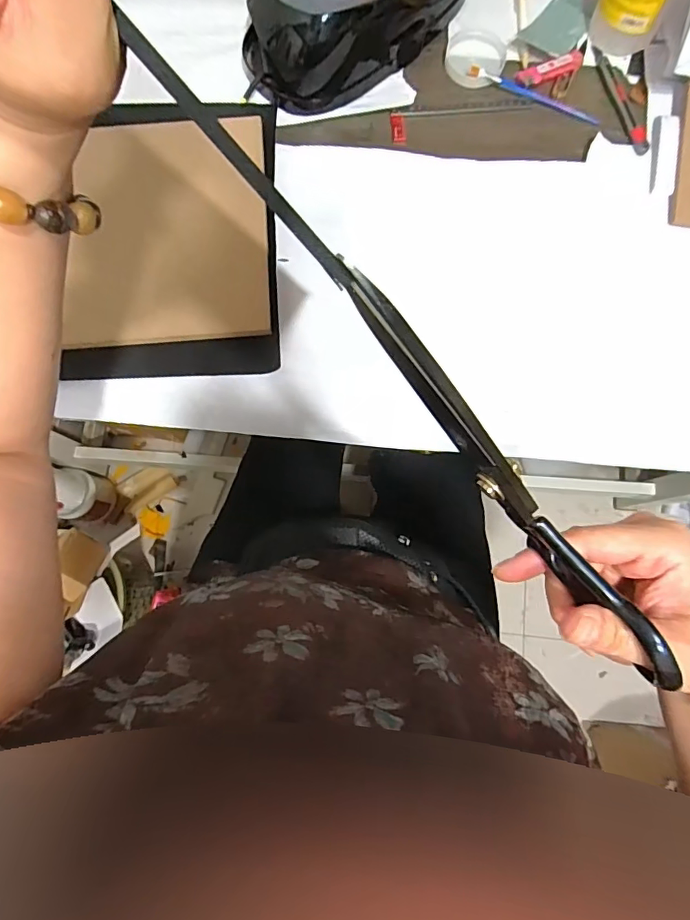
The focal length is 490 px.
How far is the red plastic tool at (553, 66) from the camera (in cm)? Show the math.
Edge pixels: (515, 80), (583, 56)
Physical size parallel to the image plane ≈ 8.6 cm
Size in the image = √((583 − 515)² + (80 − 56)²) = 72 px
Distance = focal length × physical size / size in the image = 490 × 8.6 / 72 = 58.5 cm
